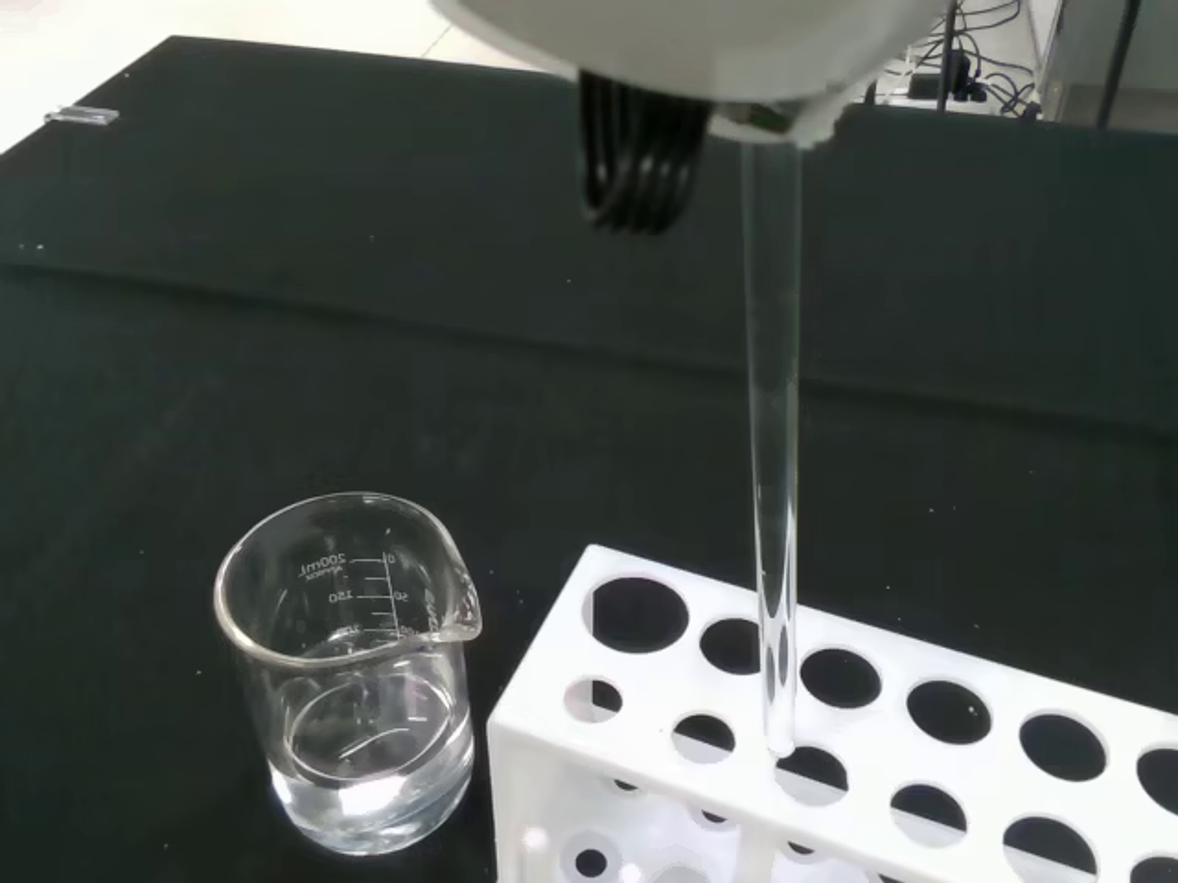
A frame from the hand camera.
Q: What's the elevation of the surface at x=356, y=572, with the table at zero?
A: About 6.7 cm
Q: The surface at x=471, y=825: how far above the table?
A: About 0.0 cm
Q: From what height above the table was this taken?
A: About 33.6 cm
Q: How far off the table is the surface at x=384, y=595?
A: About 5.5 cm
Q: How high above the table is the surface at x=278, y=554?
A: About 8.8 cm
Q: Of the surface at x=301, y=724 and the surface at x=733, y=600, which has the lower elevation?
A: The surface at x=301, y=724
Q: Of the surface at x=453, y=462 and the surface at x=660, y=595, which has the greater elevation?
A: The surface at x=660, y=595
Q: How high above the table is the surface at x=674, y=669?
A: About 8.8 cm
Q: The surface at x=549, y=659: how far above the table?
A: About 8.8 cm
